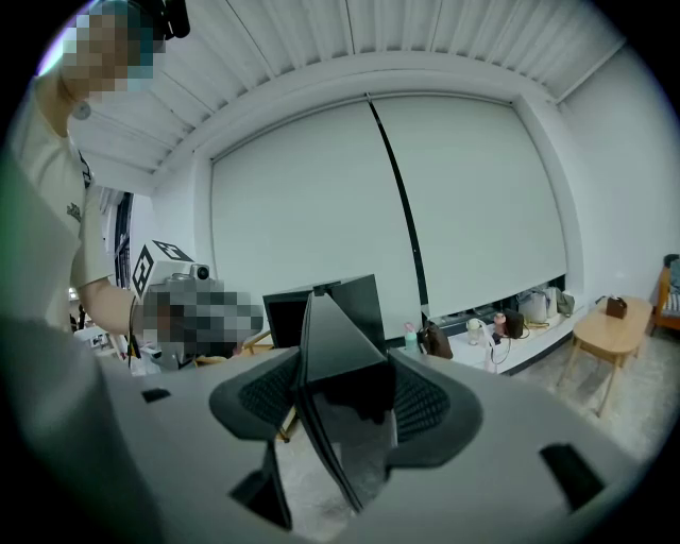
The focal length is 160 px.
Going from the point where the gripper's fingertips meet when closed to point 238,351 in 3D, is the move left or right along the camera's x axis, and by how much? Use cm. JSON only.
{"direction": "left", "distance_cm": 13.6}

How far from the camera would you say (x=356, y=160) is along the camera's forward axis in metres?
1.11

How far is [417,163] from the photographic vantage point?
1028 mm

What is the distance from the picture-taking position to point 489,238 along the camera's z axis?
3.192 ft

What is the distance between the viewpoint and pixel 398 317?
3.687 feet

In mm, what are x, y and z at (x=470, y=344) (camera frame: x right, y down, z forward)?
(935, 549, 944)

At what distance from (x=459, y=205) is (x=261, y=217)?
1.58m

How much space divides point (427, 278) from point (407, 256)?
0.21 meters

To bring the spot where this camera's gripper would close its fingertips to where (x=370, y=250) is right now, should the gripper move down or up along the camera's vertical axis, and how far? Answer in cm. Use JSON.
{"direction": "up", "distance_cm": 20.0}

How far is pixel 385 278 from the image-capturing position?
1.13 meters

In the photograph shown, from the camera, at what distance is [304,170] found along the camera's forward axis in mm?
1169

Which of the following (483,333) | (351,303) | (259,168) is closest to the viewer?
(351,303)

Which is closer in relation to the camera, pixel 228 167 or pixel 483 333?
pixel 483 333

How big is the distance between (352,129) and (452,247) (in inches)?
49.37

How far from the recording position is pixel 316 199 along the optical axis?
116.7cm

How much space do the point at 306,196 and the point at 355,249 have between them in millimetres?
574

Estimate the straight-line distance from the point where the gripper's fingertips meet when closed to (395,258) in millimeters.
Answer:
1080

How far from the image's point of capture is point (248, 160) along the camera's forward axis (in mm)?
1240

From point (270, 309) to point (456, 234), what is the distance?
127.0 centimetres

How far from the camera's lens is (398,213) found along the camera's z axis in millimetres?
1090

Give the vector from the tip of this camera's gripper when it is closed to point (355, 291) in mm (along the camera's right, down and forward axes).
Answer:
(49, 23, 466)

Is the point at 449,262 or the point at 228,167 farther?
the point at 228,167

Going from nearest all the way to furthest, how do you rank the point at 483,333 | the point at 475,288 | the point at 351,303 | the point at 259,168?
the point at 351,303 → the point at 483,333 → the point at 475,288 → the point at 259,168

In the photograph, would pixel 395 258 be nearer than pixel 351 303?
No

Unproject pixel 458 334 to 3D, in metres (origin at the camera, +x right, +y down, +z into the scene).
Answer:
(0.946, 0.524, 1.109)

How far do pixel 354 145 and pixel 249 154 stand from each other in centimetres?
103.2

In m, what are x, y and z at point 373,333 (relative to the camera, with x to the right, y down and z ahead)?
(0.128, 0.270, 0.660)
